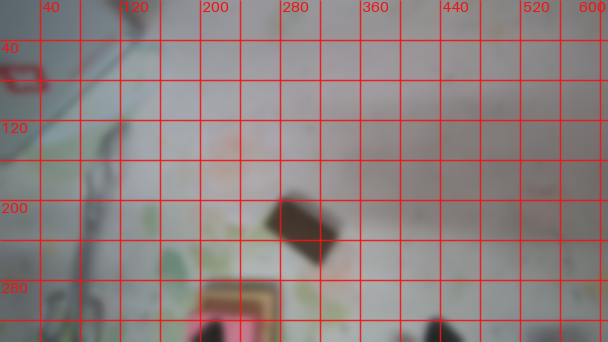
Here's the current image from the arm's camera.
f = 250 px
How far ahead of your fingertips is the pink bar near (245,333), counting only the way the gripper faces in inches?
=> 2.7
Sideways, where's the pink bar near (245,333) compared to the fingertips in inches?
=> left by 2.4
